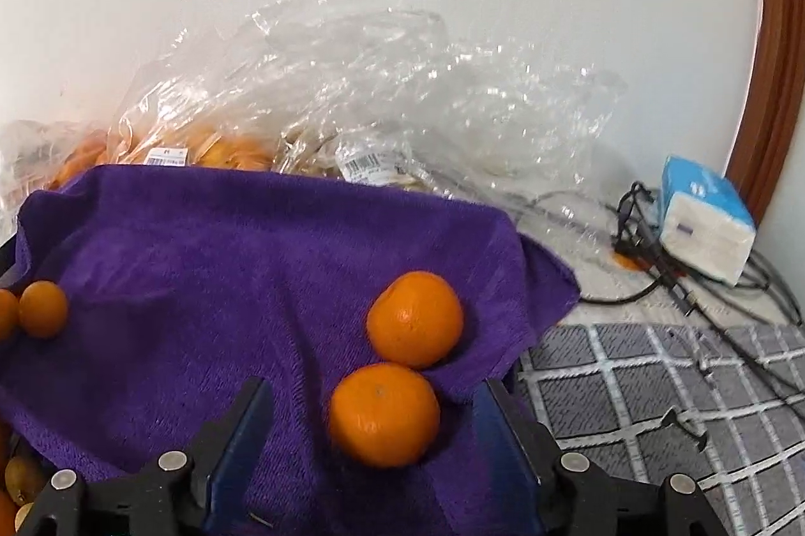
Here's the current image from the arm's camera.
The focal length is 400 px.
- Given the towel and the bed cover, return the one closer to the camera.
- the bed cover
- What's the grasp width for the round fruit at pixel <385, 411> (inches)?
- roughly 1.5 in
